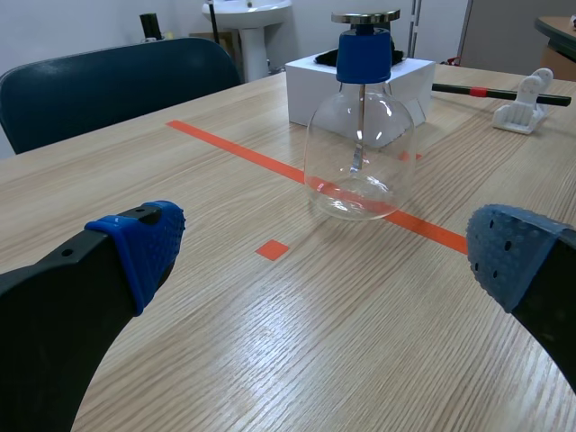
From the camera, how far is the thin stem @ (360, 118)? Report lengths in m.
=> Approx. 0.259 meters
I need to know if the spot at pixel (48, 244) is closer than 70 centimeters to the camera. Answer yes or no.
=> Yes
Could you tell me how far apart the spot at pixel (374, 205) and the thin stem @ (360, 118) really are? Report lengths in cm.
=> Approx. 7.1 centimeters
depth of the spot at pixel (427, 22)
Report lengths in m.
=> Approx. 2.420 meters
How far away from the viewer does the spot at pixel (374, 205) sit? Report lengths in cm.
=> Approx. 28.7 centimeters
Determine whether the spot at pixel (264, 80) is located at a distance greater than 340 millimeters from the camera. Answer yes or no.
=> Yes
